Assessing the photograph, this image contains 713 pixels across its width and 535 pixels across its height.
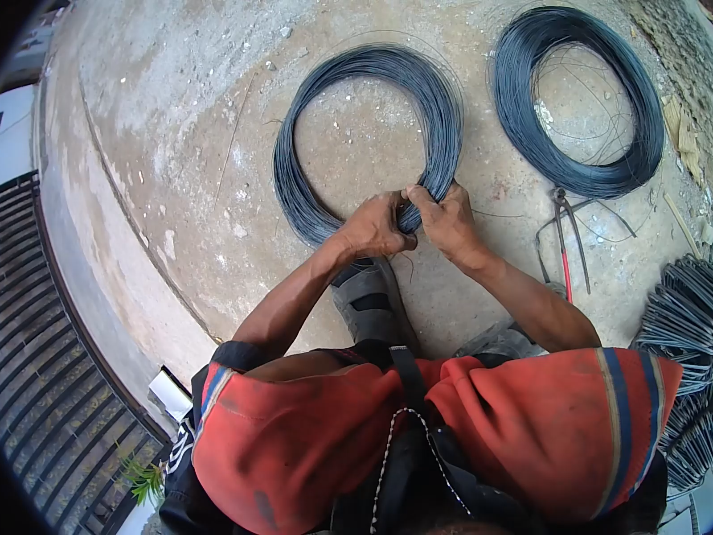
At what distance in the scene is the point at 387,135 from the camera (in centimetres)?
39.3

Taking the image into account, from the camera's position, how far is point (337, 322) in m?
0.541

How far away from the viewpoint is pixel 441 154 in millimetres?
291

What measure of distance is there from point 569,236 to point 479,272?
228mm

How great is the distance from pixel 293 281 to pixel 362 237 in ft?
0.314

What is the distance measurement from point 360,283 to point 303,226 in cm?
12.7

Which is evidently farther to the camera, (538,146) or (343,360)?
(538,146)

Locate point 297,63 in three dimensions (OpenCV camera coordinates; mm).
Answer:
(-113, -354, 377)

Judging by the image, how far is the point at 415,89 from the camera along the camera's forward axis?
292 mm

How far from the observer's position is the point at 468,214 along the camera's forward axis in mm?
290

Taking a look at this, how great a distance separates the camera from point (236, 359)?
24.8cm

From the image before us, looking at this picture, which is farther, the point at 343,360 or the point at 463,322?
the point at 463,322

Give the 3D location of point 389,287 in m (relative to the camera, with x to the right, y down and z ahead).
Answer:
(0.054, 0.033, 0.456)

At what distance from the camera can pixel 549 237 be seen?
1.206 ft

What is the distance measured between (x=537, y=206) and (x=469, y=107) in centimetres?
18.9

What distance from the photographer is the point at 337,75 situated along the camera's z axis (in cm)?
34.5

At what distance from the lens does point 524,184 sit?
35.4 cm

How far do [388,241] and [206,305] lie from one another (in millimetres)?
574

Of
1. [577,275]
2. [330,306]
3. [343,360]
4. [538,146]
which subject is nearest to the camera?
[343,360]

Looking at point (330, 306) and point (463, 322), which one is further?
point (330, 306)

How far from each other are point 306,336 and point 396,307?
0.223 meters

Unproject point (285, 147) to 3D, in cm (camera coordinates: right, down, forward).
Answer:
(-12.1, -19.7, 41.7)

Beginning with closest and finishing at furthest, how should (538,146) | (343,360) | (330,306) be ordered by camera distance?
(343,360) < (538,146) < (330,306)
